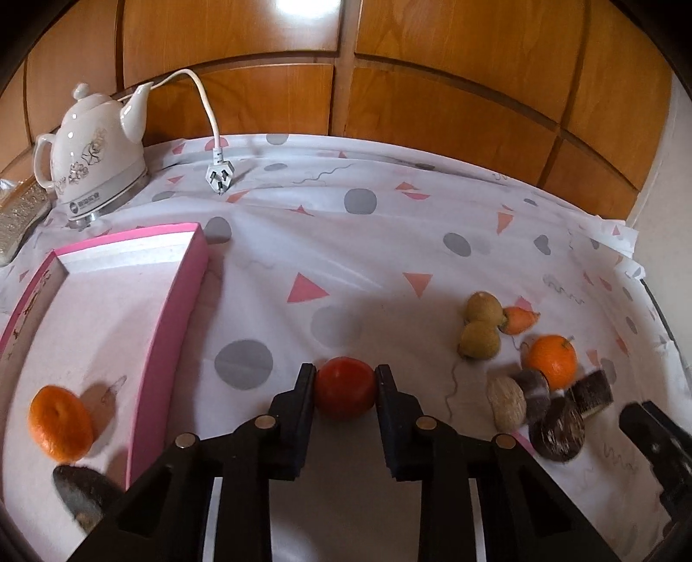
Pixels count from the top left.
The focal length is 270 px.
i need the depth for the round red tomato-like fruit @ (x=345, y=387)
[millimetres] 102 millimetres
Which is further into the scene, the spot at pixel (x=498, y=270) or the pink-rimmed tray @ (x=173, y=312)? The spot at pixel (x=498, y=270)
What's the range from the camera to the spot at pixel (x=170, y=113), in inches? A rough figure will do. 11 inches
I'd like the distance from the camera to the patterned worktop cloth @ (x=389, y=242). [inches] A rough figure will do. 8 inches
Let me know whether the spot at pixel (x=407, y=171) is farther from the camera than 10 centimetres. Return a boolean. True
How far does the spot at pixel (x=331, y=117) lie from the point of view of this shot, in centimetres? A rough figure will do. 32 centimetres
